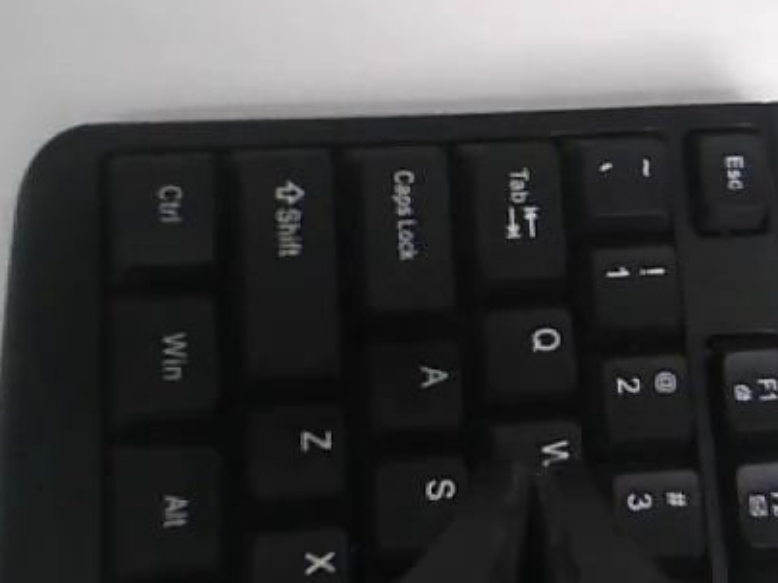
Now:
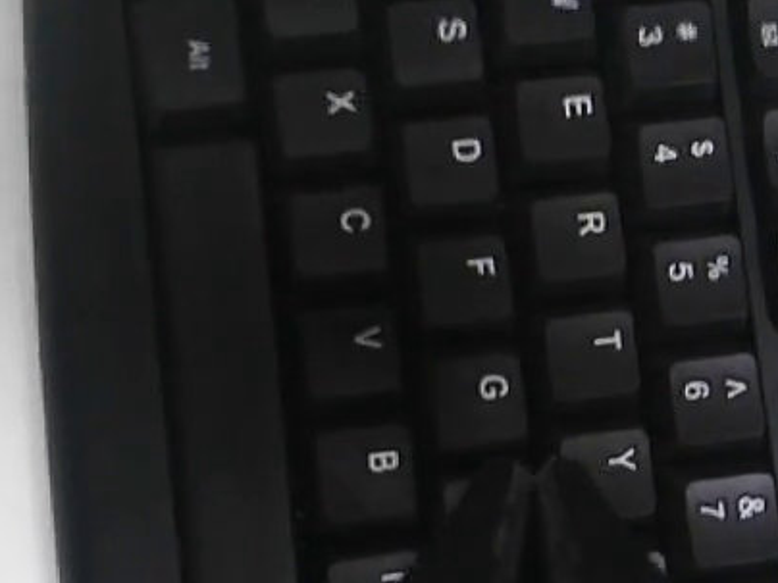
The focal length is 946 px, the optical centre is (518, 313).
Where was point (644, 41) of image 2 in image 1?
[636, 505]
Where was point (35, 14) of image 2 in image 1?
[5, 448]
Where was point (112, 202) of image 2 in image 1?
out of view
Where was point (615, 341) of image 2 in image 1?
out of view
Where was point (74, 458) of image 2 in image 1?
out of view
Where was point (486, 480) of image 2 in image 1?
on the gripper
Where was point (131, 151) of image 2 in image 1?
out of view
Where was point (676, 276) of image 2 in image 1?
out of view
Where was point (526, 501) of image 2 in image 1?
on the gripper
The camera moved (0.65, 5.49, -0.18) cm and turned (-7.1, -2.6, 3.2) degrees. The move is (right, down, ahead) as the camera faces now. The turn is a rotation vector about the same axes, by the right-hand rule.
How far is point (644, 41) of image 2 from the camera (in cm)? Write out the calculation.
Same point in image 1: (636, 505)
Lens distortion: small
Corrected for the turn = (636, 505) rotated by (7.1, 2.6, -3.2) degrees = (685, 378)
Shift in y = 378 - 41 = 337 px
Pixels from centre = 378 - 313 = 65 px
Depth = (focal length · move down - pixels from centre · move ahead) / shift = (946 · 5.49 - 65 · (-0.18)) / 337 = (5193.54 - (-11.7)) / 337 = 5205.24 / 337 = 15.4 cm
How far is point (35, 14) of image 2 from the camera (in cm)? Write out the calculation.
Same point in image 1: (5, 448)
Lens distortion: small
Corrected for the turn = (5, 448) rotated by (7.1, 2.6, -3.2) degrees = (69, 354)
Shift in y = 354 - 14 = 340 px
Pixels from centre = 354 - 313 = 41 px
Depth = (focal length · move down - pixels from centre · move ahead) / shift = (946 · 5.49 - 41 · (-0.18)) / 340 = (5193.54 - (-7.38)) / 340 = 5200.92 / 340 = 15.3 cm
